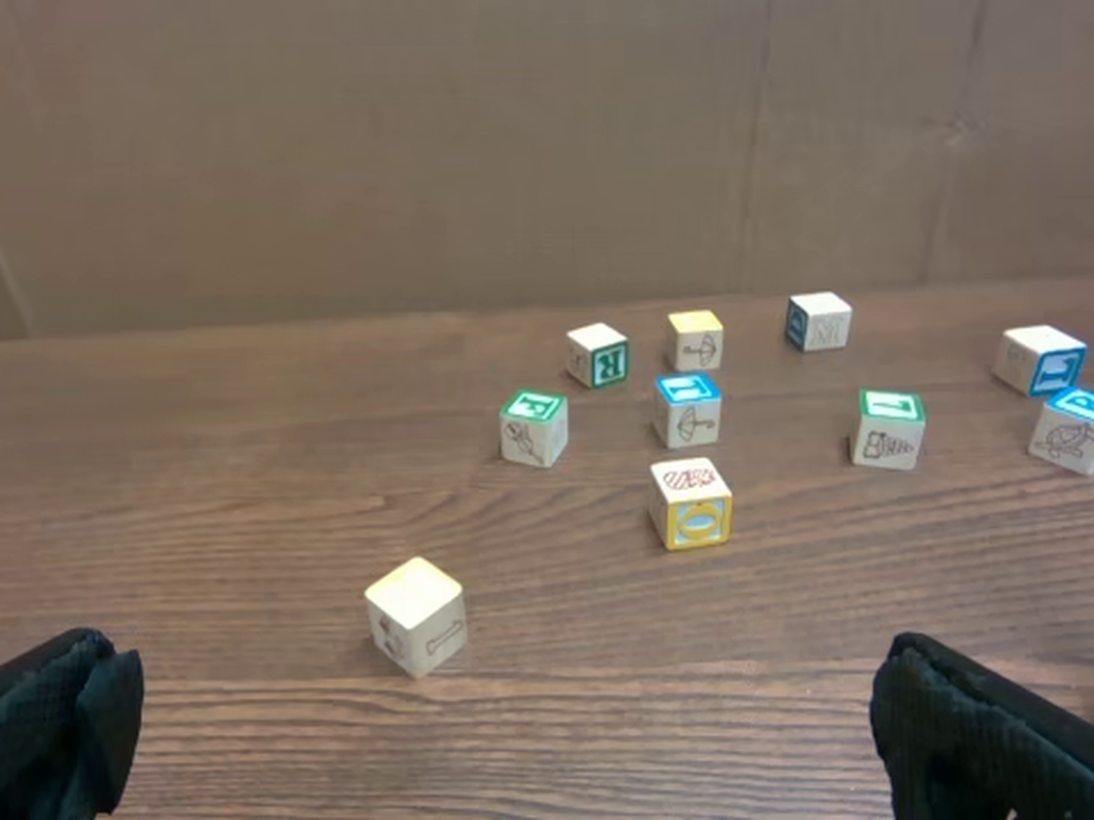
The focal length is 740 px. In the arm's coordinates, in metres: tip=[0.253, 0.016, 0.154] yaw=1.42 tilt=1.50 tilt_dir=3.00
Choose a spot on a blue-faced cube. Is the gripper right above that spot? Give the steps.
Blue-faced cube: at (1083, 424)
Spot straight below the gripper: below the picture
Offset right in the picture ≈ 0.295 m
Offset up in the picture ≈ 0.250 m
Picture right, in the arm's axes = (cos(yaw), sin(yaw)) = (cos(1.42), sin(1.42)) = (0.150, 0.989)
Picture up, in the arm's axes = (-sin(yaw), cos(yaw)) = (-0.989, 0.150)
Move = offset right · picture right + offset up · picture up = 0.295 · (0.150, 0.989) + 0.250 · (-0.989, 0.150) = (-0.203, 0.329) m
New position = tip + move = (0.253, 0.016) + (-0.203, 0.329) = (0.050, 0.345) m
Distance to move = √((-0.203)² + 0.329²) = 0.387 m
Lined up (within 0.02 m)? 0.387 ≥ 0.02, so no
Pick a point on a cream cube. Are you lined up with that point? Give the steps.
Cream cube: at (415, 600)
Spot straight below the gripper: below the picture
Offset right in the picture ≈ -0.034 m
Offset up in the picture ≈ 0.153 m
Picture right, in the arm's axes = (cos(yaw), sin(yaw)) = (cos(1.42), sin(1.42)) = (0.150, 0.989)
Picture up, in the arm's axes = (-sin(yaw), cos(yaw)) = (-0.989, 0.150)
Move = offset right · picture right + offset up · picture up = -0.034 · (0.150, 0.989) + 0.153 · (-0.989, 0.150) = (-0.156, -0.011) m
New position = tip + move = (0.253, 0.016) + (-0.156, -0.011) = (0.097, 0.005) m
Distance to move = √((-0.156)² + (-0.011)²) = 0.156 m
Lined up (within 0.02 m)? 0.156 ≥ 0.02, so no
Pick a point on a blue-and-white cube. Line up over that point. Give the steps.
Blue-and-white cube: at (689, 397)
Spot straight below the gripper: below the picture
Offset right in the picture ≈ 0.108 m
Offset up in the picture ≈ 0.299 m
Picture right, in the arm's axes = (cos(yaw), sin(yaw)) = (cos(1.42), sin(1.42)) = (0.150, 0.989)
Picture up, in the arm's axes = (-sin(yaw), cos(yaw)) = (-0.989, 0.150)
Move = offset right · picture right + offset up · picture up = 0.108 · (0.150, 0.989) + 0.299 · (-0.989, 0.150) = (-0.280, 0.152) m
New position = tip + move = (0.253, 0.016) + (-0.280, 0.152) = (-0.027, 0.168) m
Distance to move = √((-0.280)² + 0.152²) = 0.319 m
Lined up before moving (within 0.02 m)? 0.319 ≥ 0.02, so no
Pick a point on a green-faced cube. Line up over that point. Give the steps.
Green-faced cube: at (892, 411)
Spot straight below the gripper: below the picture
Offset right in the picture ≈ 0.207 m
Offset up in the picture ≈ 0.267 m
Picture right, in the arm's axes = (cos(yaw), sin(yaw)) = (cos(1.42), sin(1.42)) = (0.150, 0.989)
Picture up, in the arm's axes = (-sin(yaw), cos(yaw)) = (-0.989, 0.150)
Move = offset right · picture right + offset up · picture up = 0.207 · (0.150, 0.989) + 0.267 · (-0.989, 0.150) = (-0.233, 0.245) m
New position = tip + move = (0.253, 0.016) + (-0.233, 0.245) = (0.020, 0.261) m
Distance to move = √((-0.233)² + 0.245²) = 0.338 m
Lined up before moving (within 0.02 m)? 0.338 ≥ 0.02, so no
